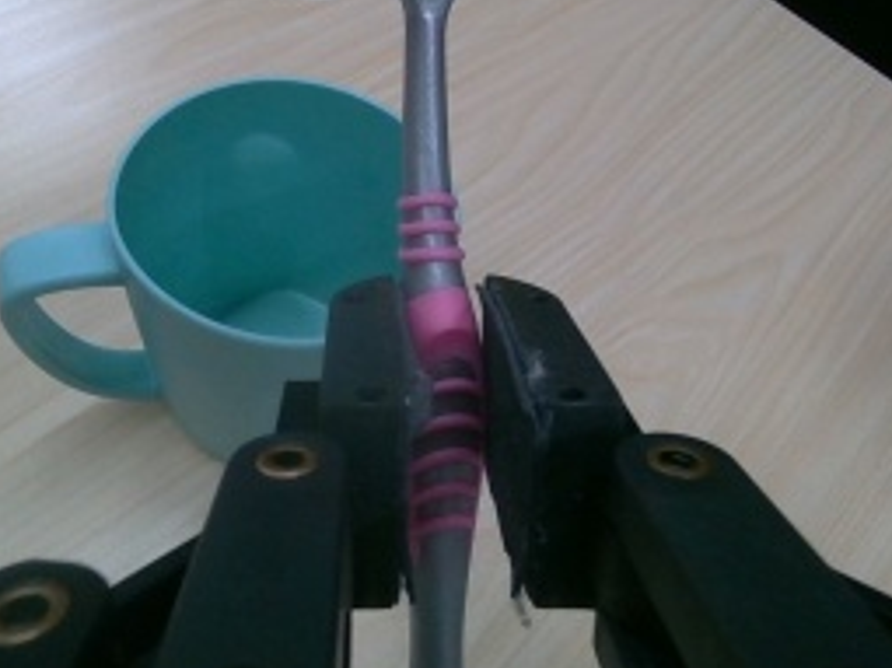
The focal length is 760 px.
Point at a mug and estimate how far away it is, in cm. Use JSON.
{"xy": [229, 267], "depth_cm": 26.4}
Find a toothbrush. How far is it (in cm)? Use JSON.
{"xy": [435, 222], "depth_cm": 10.9}
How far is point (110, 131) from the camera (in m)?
0.324
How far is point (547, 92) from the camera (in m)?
0.388
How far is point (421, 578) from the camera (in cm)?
9.4
